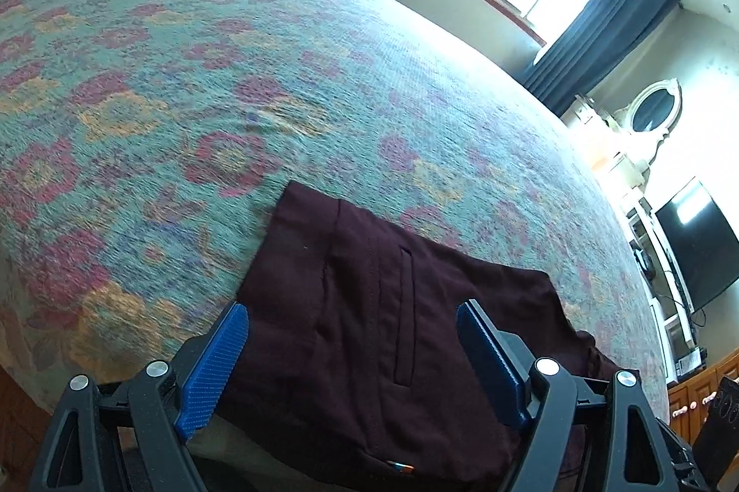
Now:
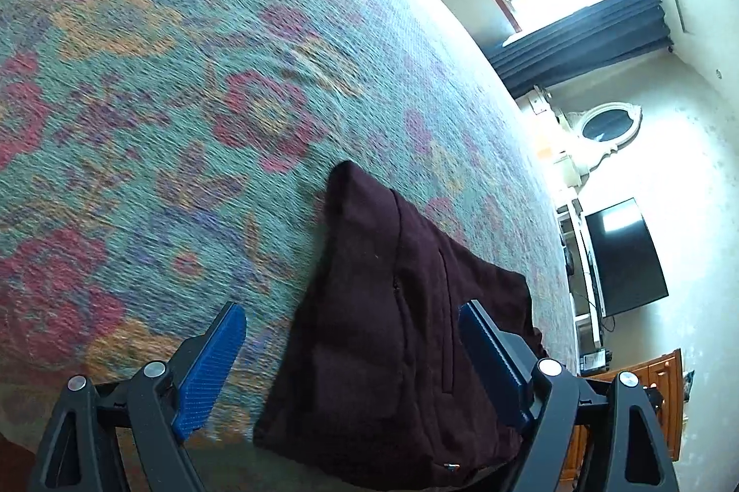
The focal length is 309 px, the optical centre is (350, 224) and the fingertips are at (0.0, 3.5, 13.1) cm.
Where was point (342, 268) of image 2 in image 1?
[268, 256]
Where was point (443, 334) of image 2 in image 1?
[398, 324]
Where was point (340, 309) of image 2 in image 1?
[265, 289]
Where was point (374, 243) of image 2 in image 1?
[304, 236]
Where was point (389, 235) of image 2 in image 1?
[322, 230]
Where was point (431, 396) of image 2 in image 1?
[373, 384]
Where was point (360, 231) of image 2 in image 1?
[289, 227]
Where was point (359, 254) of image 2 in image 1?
[285, 245]
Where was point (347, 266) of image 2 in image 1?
[273, 254]
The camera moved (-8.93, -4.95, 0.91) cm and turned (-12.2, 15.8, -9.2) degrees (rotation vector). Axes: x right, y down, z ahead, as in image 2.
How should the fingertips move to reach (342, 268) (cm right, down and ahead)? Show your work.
In image 1: (268, 256)
Lens distortion: small
With the camera's turn undone = (268, 256) rotated by (12.2, -15.8, 9.2) degrees = (167, 167)
Disparity in x = 167 − 342 = -175 px
Pixels from centre = 167 − 350 = -183 px
Depth = (focal length × move right − pixels from centre × move ahead) ÷ disparity = (309 × (-8.93) − (-183) × 0.91) ÷ (-175) = (-2759.37 − (-166.53)) ÷ (-175) = -2592.84 ÷ (-175) = 14.8 cm
Right of the camera = (x − centre x) × depth ÷ focal length = (342 − 350) × 14.8 ÷ 309 = -0.4 cm
Down from the camera = (y − centre y) × depth ÷ focal length = (268 − 224) × 14.8 ÷ 309 = 2.1 cm
Offset = (right, down, depth) − fingertips = (-0.4, 2.1, 14.8) − (0.0, 3.5, 13.1) = (-0.4, -1.4, 1.7) cm
Would closing now pinch that exact spot? no
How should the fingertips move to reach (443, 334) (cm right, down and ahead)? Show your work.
In image 1: (398, 324)
Lens distortion: small
With the camera's turn undone = (398, 324) rotated by (12.2, -15.8, 9.2) degrees = (301, 254)
Disparity in x = 301 − 443 = -142 px
Pixels from centre = 301 − 350 = -49 px
Depth = (focal length × move right − pixels from centre × move ahead) ÷ disparity = (309 × (-8.93) − (-49) × 0.91) ÷ (-142) = (-2759.37 − (-44.59)) ÷ (-142) = -2714.78 ÷ (-142) = 19.1 cm
Right of the camera ≈ 6.2 cm
Down from the camera ≈ 7.4 cm
Offset = (right, down, depth) − fingertips = (6.2, 7.4, 19.1) − (0.0, 3.5, 13.1) = (6.2, 3.9, 6.0) cm
Would closing now pinch that exact spot? no
